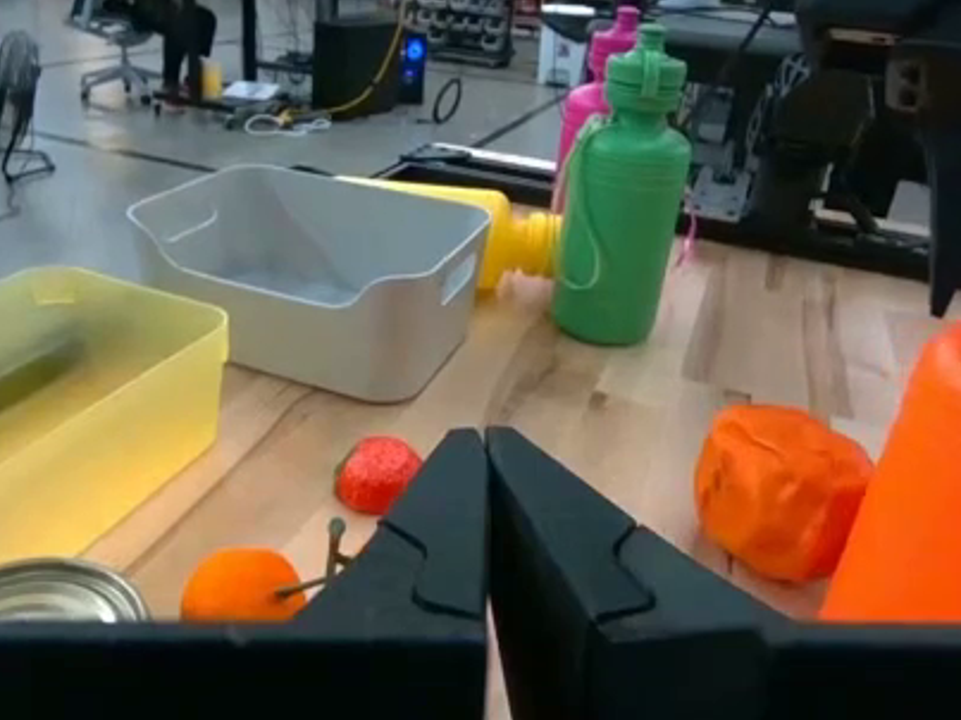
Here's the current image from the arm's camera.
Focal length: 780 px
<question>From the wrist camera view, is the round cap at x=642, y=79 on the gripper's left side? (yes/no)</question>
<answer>no</answer>
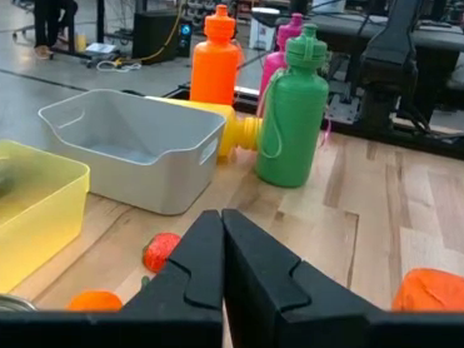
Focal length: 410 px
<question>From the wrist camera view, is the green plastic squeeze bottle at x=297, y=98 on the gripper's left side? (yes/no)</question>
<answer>no</answer>
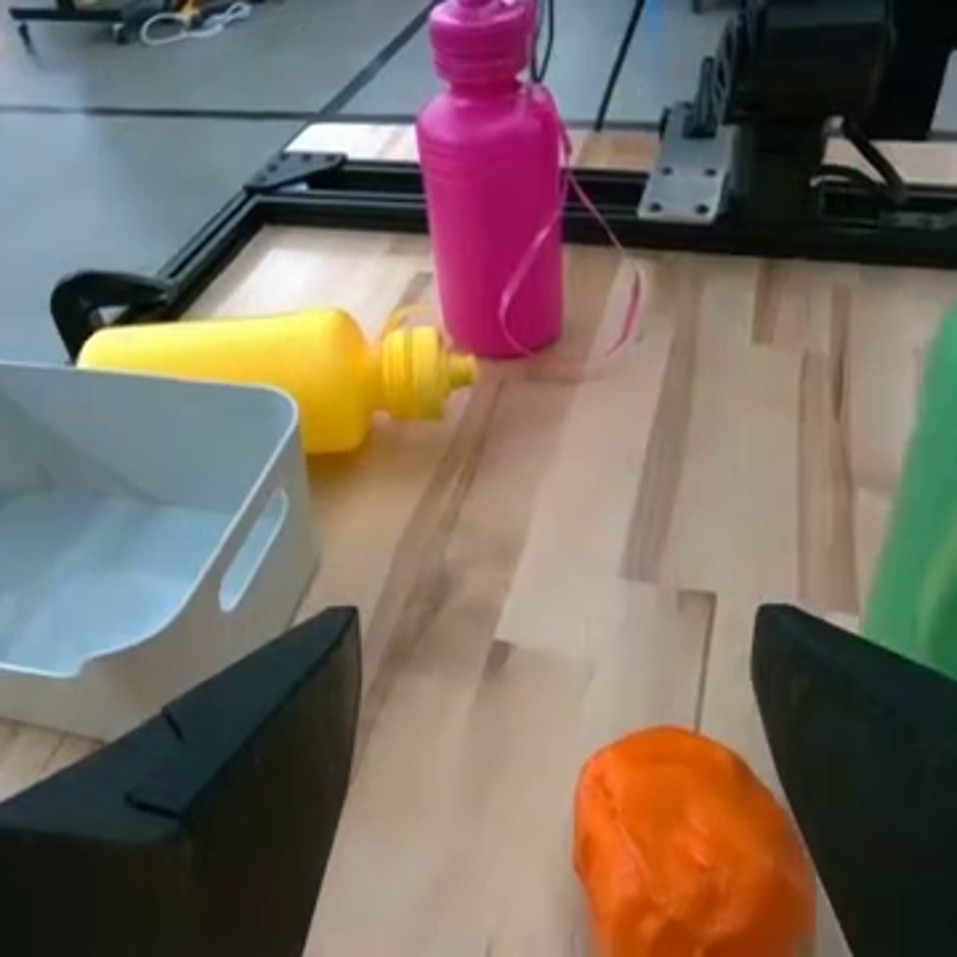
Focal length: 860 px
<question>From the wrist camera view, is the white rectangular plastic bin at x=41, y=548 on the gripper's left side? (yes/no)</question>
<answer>yes</answer>
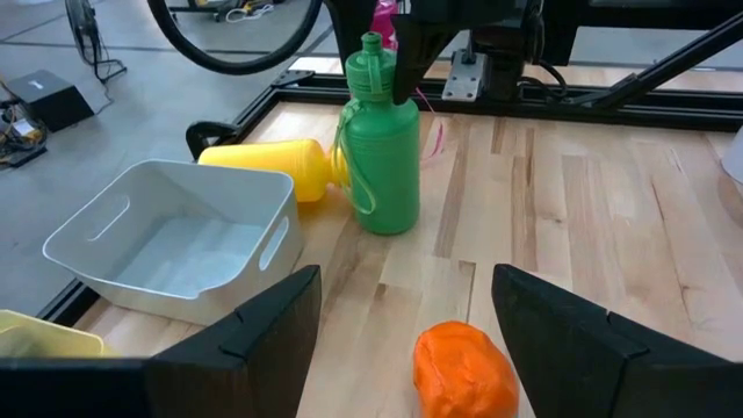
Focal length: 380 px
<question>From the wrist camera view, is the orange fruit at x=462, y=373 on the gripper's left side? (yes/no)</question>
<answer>no</answer>
